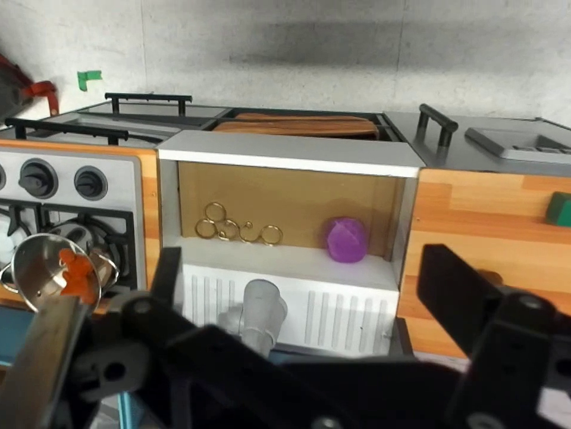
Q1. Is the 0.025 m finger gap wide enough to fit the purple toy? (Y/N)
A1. N.

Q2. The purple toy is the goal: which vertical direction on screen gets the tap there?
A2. up

